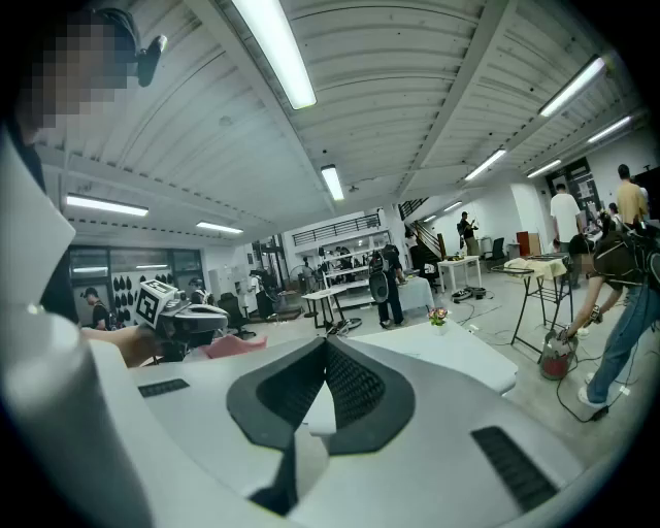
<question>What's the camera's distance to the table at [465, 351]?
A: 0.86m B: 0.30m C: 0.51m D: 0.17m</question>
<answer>C</answer>
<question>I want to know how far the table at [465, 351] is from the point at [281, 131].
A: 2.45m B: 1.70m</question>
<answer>A</answer>
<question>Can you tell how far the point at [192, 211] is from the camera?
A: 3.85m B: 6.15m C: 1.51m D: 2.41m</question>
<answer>D</answer>
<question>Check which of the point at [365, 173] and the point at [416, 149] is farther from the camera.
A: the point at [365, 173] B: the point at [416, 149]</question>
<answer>A</answer>
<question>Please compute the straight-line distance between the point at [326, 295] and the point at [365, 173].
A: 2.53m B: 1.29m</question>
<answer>A</answer>
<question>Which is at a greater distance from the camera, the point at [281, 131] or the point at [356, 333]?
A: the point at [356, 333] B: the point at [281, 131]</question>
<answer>A</answer>
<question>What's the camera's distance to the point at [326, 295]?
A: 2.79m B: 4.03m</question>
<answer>A</answer>
